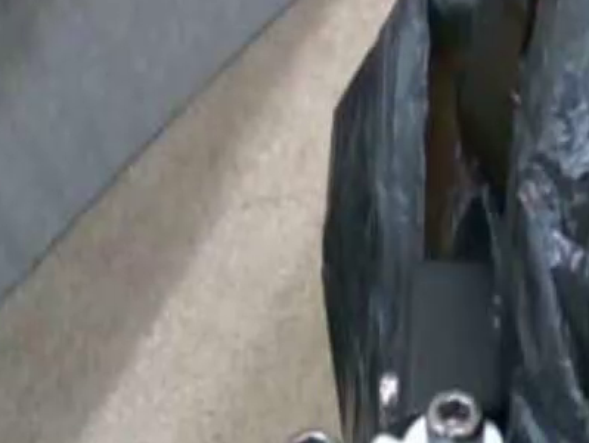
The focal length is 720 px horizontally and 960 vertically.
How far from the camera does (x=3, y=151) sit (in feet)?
1.764

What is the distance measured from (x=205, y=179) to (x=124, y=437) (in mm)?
170

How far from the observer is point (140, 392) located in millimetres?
530

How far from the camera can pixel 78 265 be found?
595 mm

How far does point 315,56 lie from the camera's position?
0.649 metres

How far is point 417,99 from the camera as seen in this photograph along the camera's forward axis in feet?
0.449

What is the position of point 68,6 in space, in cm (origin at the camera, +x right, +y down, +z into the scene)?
(-14.7, -10.8, 52.9)

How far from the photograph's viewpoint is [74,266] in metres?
0.596

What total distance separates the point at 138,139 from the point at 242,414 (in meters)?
0.211

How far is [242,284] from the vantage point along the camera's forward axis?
0.553 metres

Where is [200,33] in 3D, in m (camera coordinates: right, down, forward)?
(-0.073, -0.115, 0.621)

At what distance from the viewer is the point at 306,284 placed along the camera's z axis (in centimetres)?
53.9

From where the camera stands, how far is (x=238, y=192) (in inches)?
23.48

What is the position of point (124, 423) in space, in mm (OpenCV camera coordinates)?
(-111, 103, 521)
